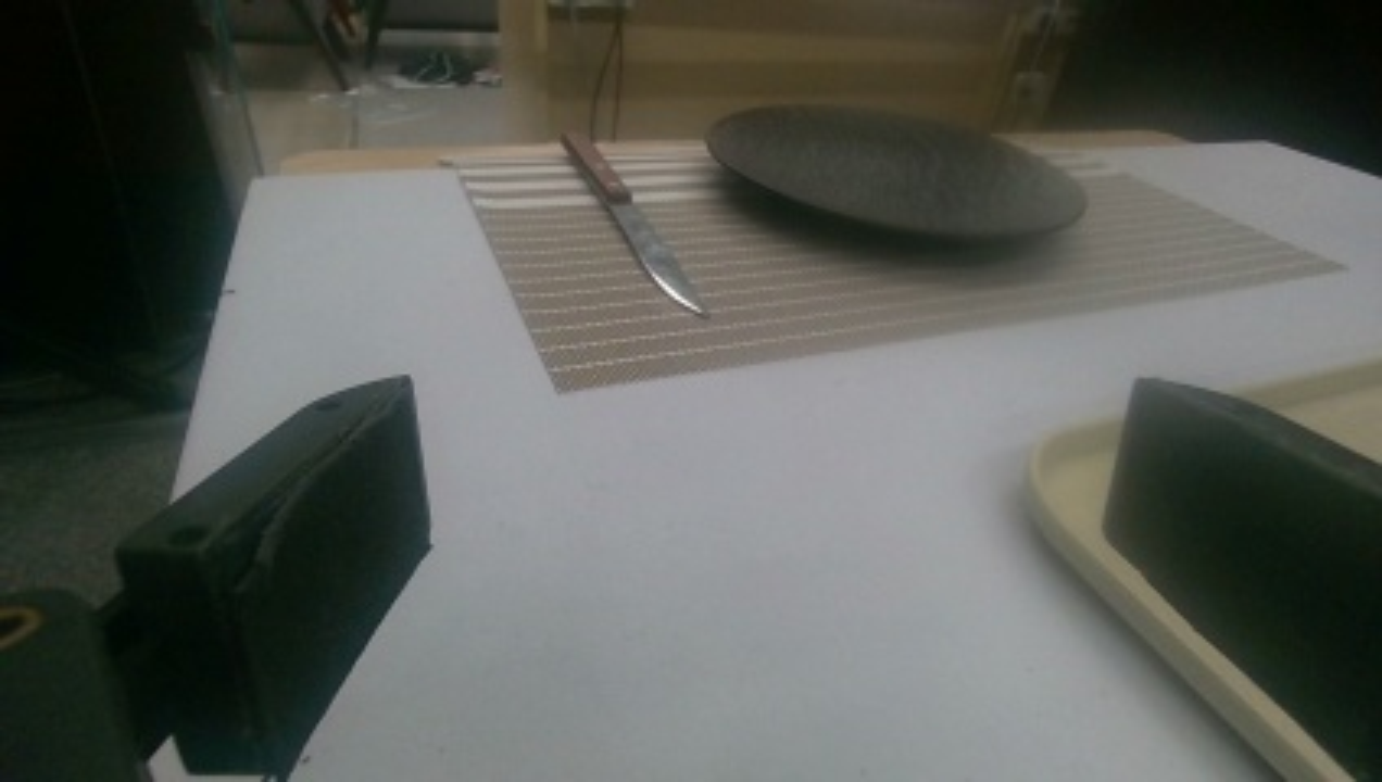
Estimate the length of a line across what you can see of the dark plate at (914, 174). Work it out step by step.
True size ~ 20.4 cm
Edges: (708, 134), (1082, 208)
Size in pixels = sqrt((1082 - 708)**2 + (208 - 134)**2) = 381 px
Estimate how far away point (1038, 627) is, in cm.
17.4
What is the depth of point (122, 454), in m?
1.083
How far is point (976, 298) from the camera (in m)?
0.318
